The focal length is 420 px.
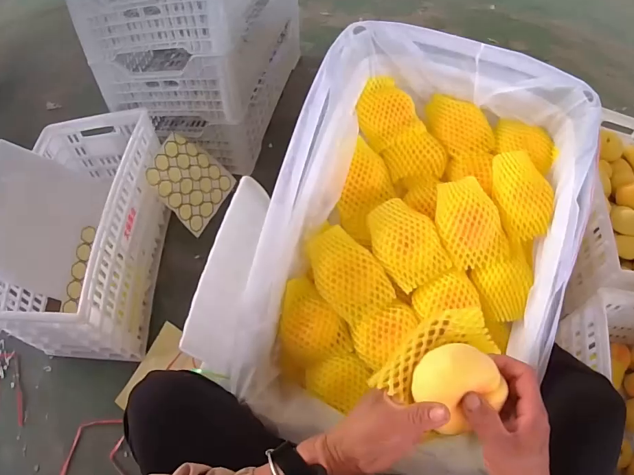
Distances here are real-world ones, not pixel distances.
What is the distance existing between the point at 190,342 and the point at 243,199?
200mm

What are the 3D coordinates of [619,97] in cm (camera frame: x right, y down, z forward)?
(114.8, -60.8, 129.0)

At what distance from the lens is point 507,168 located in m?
0.508

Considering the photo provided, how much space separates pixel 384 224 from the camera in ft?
1.715

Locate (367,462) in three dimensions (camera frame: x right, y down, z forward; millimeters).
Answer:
(34, 182, 305)

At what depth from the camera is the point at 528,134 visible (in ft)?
1.776

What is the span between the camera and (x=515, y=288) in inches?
19.21

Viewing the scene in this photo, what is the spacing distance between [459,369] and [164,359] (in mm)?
678

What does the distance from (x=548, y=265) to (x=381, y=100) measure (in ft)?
1.092

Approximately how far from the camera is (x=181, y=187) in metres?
0.899

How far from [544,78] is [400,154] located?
0.230 metres

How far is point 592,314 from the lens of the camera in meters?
0.576

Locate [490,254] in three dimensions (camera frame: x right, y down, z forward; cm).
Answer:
(21.8, 1.9, 49.9)

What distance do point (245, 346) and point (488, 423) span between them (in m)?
0.291

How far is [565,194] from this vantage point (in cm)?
46.6

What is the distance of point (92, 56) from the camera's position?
762mm

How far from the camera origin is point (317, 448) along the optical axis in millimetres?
307

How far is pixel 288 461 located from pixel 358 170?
0.380 m
